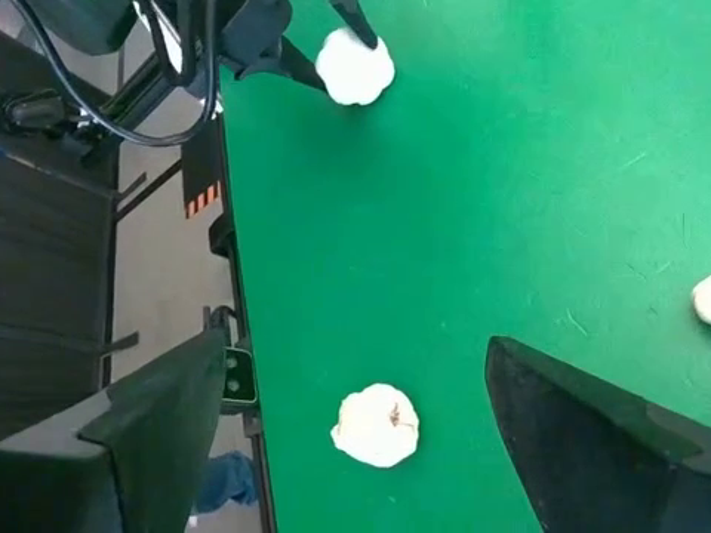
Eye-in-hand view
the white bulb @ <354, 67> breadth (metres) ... 0.053
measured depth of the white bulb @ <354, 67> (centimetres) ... 36.0
